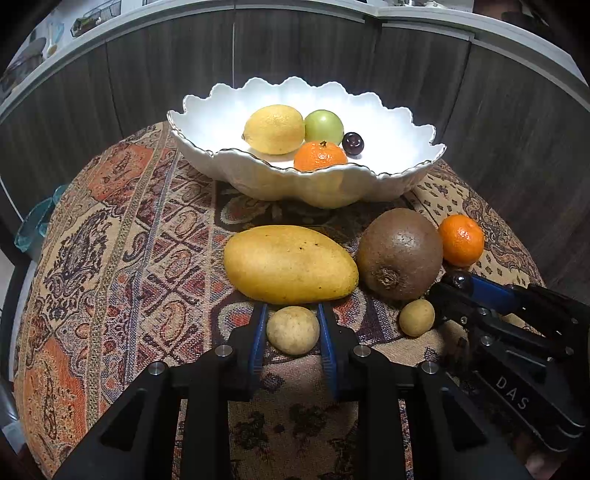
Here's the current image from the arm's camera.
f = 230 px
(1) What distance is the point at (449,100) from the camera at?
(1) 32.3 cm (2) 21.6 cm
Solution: 1
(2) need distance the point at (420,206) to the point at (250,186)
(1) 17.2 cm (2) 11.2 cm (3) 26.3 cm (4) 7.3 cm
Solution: 1
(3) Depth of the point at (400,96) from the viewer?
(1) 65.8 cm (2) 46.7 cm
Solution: 2
